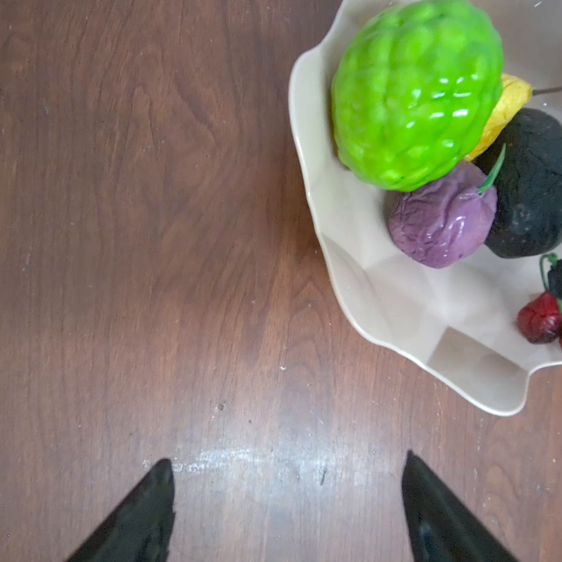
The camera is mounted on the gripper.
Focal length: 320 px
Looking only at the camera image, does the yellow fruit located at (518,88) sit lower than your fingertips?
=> Nope.
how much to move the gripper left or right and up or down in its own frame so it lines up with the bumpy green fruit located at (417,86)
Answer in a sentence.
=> To center the bumpy green fruit located at (417,86) on the tool axis, the gripper moves 5.4 centimeters right and 9.9 centimeters up.
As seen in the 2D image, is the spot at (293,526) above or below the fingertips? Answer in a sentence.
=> The spot at (293,526) appears below the fingertips in the 2D image.
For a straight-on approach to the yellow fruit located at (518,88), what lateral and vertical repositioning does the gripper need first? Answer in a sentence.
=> In the wrist camera view, aligning the jaws with the yellow fruit located at (518,88) takes a move of 12.5 centimeters right and 10.2 centimeters up.
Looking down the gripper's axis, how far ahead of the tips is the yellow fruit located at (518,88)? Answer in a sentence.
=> The remaining forward travel before the fingers are even with the yellow fruit located at (518,88) is 13.5 centimeters.
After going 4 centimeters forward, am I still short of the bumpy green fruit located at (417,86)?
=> Yep.
